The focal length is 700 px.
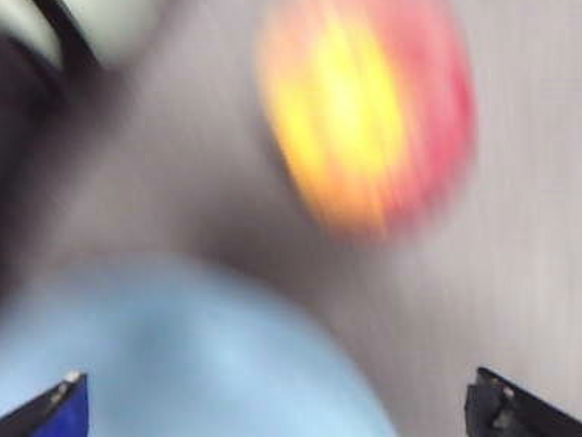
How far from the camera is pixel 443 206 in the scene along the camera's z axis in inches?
10.70

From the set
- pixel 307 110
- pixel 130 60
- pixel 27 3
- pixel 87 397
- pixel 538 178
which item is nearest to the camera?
pixel 87 397

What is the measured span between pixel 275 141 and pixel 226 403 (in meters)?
0.110

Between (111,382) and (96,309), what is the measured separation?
0.102 feet

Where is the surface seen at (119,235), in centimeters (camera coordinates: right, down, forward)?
(-7.3, 0.7, 29.9)

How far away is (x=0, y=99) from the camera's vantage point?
312 mm

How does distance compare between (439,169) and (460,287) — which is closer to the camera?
(439,169)

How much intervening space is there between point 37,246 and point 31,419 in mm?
227

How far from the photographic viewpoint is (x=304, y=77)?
224 mm

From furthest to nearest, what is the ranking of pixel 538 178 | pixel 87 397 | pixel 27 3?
pixel 27 3 → pixel 538 178 → pixel 87 397

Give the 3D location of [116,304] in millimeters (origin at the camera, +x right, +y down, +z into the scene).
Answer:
(-70, 35, 278)

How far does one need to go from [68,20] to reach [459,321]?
0.665ft

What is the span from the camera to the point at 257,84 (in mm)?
306

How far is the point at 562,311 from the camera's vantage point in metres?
0.253

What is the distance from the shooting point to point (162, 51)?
0.320 m

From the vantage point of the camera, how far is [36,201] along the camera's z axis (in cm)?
31.1

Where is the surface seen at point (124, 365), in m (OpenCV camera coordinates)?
(-0.065, 0.057, 0.270)

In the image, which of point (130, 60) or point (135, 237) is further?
point (130, 60)

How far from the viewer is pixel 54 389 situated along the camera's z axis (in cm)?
10.3

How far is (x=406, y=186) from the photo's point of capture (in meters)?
0.233

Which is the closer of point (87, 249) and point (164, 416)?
point (164, 416)

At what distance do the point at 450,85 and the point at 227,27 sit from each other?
0.421ft
